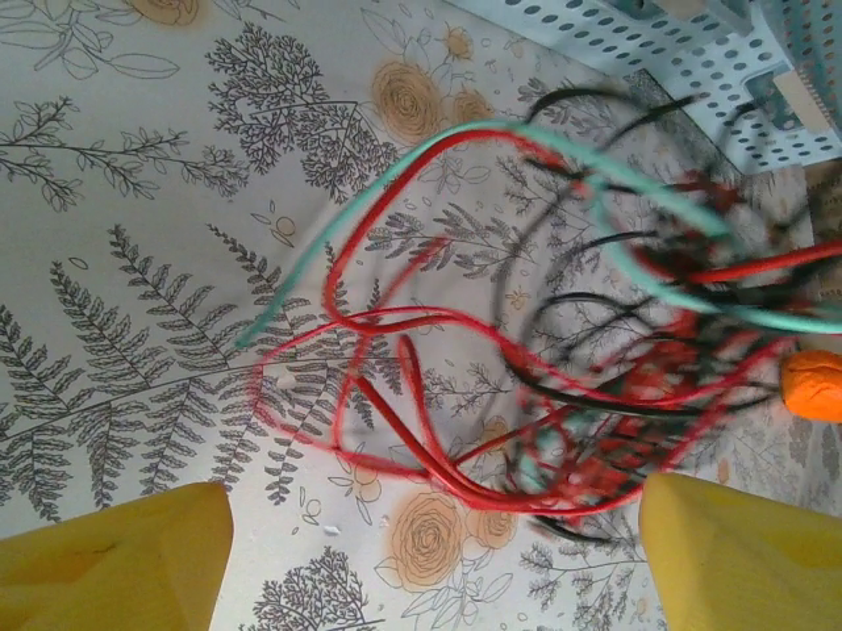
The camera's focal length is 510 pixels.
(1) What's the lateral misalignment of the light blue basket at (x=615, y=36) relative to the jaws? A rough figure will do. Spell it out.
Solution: eleven centimetres to the right
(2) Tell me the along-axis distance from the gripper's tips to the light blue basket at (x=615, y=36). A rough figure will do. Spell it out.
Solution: twenty-seven centimetres
